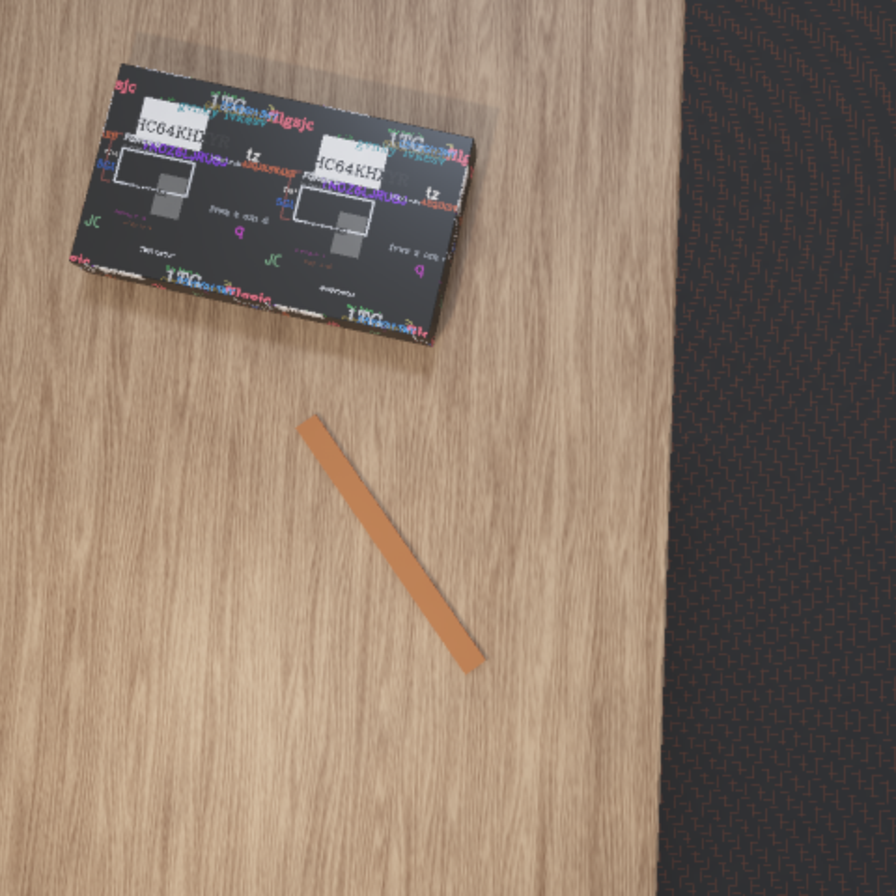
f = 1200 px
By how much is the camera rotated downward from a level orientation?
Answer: 82°.
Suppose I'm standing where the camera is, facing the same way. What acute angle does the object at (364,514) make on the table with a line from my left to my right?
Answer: 55°.
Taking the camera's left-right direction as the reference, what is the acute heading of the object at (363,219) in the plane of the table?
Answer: 13°.
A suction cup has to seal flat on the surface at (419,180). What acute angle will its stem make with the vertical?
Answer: 0°.
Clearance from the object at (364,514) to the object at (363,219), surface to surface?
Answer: 6.6 cm.
